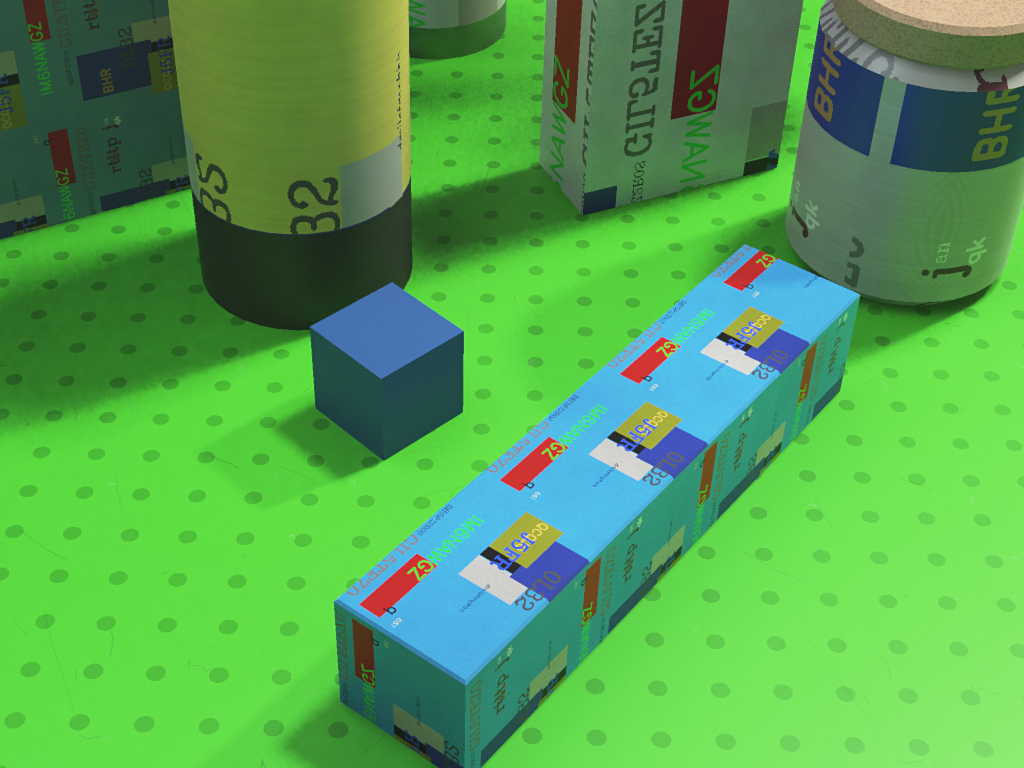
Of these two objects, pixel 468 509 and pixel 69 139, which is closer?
pixel 468 509

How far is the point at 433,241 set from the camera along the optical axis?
1.973 feet

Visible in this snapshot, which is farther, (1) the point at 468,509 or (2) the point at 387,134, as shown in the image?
(2) the point at 387,134

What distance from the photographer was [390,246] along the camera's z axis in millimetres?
558

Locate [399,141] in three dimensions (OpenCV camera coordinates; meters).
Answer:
(-0.037, -0.080, 0.537)

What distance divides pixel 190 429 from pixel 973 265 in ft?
0.898

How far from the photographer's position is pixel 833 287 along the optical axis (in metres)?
0.517

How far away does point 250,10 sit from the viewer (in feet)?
1.577

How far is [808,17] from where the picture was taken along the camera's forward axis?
0.741 m

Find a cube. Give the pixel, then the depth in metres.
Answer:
(388, 370), 0.492 metres

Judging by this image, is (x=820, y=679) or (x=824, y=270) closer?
(x=820, y=679)

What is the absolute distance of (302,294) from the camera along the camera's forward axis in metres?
0.550

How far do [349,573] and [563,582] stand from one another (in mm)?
83

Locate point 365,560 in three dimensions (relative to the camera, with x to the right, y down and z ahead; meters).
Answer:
(-0.043, 0.052, 0.479)

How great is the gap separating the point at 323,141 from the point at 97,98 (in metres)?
0.114

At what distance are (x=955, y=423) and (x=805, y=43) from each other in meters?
0.252

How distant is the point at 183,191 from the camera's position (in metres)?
0.622

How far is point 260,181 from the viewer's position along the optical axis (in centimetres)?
52.1
